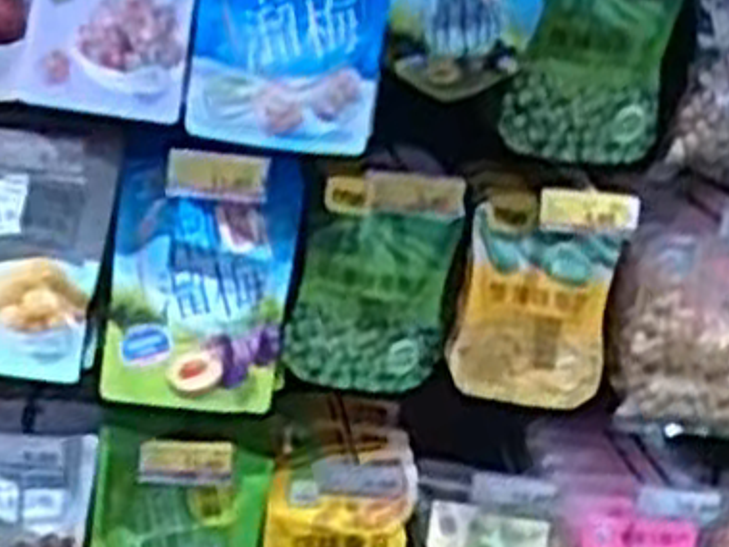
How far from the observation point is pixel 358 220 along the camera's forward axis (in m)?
1.56

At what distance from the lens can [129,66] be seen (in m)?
1.39

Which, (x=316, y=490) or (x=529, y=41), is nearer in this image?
(x=529, y=41)

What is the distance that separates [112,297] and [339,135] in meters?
0.30

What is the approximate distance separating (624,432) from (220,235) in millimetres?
555

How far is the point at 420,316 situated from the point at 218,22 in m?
0.42

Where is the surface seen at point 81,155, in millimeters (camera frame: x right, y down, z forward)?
(-284, -119, 1404)

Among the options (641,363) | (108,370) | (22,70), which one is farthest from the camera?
(641,363)

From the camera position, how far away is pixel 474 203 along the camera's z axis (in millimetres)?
1563

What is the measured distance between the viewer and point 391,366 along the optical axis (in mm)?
1617

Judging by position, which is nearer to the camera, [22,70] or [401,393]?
[22,70]

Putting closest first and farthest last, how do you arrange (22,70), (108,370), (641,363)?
1. (22,70)
2. (108,370)
3. (641,363)

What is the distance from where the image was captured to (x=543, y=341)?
1612 millimetres

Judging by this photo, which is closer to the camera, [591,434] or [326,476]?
[326,476]

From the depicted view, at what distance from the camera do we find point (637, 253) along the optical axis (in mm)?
1652

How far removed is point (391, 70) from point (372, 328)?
29.4cm

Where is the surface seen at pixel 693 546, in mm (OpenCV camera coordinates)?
(405, 335, 1764)

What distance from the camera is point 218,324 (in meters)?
1.52

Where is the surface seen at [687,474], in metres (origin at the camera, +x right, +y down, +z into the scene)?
(0.404, 0.251, 1.789)

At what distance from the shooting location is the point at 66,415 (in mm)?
1598

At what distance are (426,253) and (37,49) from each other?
1.630 ft

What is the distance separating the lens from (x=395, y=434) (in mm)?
1715

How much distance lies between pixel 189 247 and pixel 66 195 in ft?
0.46
